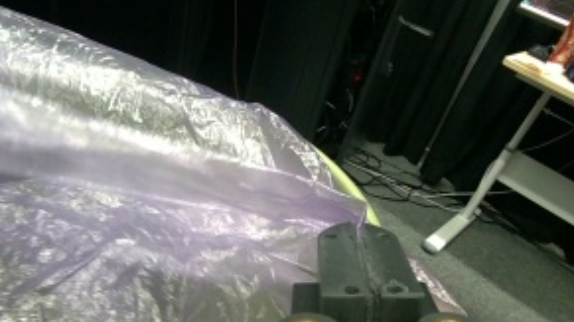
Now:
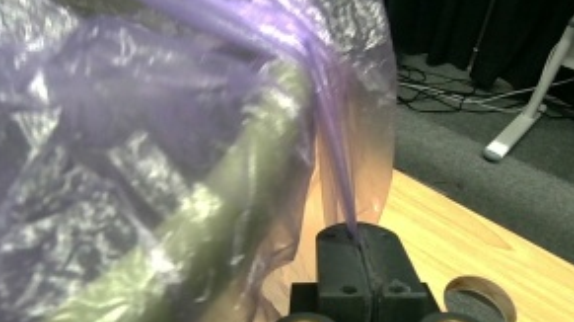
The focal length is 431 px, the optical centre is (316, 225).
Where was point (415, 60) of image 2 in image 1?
[373, 147]
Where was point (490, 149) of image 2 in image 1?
[429, 241]
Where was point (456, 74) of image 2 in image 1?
[408, 167]
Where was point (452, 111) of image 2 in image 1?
[400, 200]
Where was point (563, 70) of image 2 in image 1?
[497, 183]
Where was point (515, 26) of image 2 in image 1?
[463, 138]
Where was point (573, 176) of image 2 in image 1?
[496, 278]
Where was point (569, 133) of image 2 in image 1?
[497, 237]
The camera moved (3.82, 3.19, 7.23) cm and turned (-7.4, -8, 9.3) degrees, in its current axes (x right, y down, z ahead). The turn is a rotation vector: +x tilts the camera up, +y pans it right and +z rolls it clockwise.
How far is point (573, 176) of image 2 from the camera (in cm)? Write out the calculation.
Match in image 1: (496, 278)
Lens distortion: small
Without the rotation = (496, 278) rotated by (7.4, 8, -9.3) degrees = (573, 187)
Parallax in y = 187 - 176 = 11 px
Pixels from centre = 187 - 225 = -38 px
Depth = (focal length × move down - pixels from centre × move ahead) / parallax = (431 × 3.19 - (-38) × 7.23) / 11 = (1374.89 - (-274.74)) / 11 = 1649.63 / 11 = 150.0 cm
